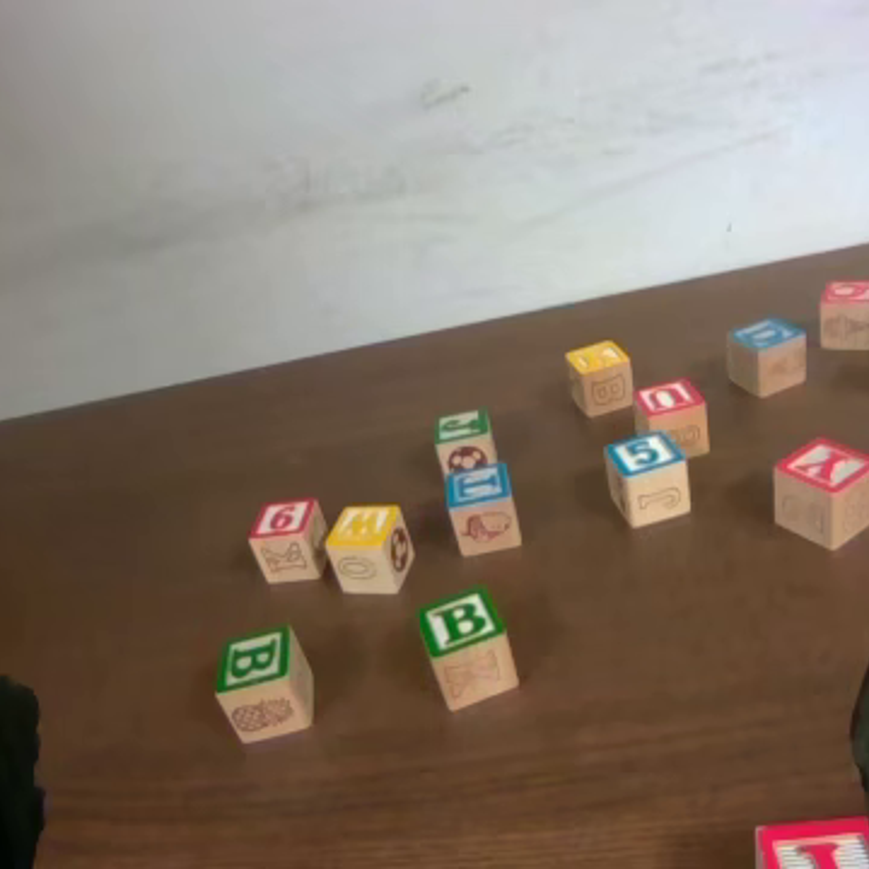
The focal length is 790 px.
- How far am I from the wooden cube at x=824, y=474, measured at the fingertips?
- 28 cm
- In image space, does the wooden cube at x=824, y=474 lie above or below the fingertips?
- above
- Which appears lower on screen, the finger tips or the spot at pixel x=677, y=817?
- the spot at pixel x=677, y=817
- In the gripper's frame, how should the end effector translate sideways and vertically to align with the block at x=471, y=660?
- right: 2 cm; down: 13 cm
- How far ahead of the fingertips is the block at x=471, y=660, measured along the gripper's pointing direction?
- 16 cm
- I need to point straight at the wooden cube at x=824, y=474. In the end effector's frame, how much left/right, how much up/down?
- right: 17 cm; down: 8 cm
